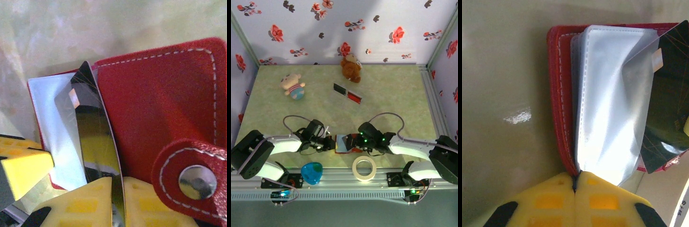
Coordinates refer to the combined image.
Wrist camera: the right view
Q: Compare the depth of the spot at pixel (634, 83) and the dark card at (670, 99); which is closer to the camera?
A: The spot at pixel (634, 83)
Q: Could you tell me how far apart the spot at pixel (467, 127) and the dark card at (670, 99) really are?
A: Roughly 107 mm
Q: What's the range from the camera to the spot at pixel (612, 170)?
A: Roughly 108 mm
